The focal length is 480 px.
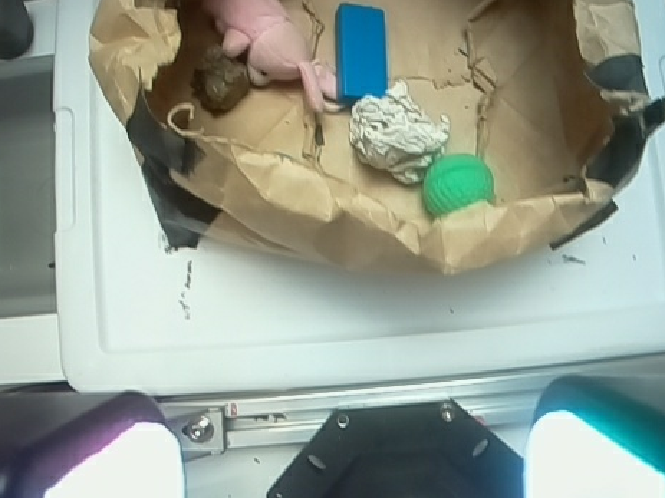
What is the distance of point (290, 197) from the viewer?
0.199 meters

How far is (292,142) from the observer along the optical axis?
301 millimetres

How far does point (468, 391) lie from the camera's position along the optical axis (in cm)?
29.6

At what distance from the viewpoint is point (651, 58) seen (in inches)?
12.46

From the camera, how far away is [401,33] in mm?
312

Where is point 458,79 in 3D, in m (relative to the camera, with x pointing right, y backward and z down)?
(0.083, -0.308, -0.111)

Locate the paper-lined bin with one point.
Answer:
(332, 224)

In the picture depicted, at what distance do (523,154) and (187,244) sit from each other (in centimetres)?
22.3

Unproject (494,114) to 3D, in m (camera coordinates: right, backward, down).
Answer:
(0.105, -0.304, -0.087)

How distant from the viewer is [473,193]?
0.267 m

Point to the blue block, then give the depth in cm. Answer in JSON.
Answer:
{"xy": [362, 48], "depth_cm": 29.4}

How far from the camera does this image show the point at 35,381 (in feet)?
1.034

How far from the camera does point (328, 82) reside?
292 millimetres

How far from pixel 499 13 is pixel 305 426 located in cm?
29.9
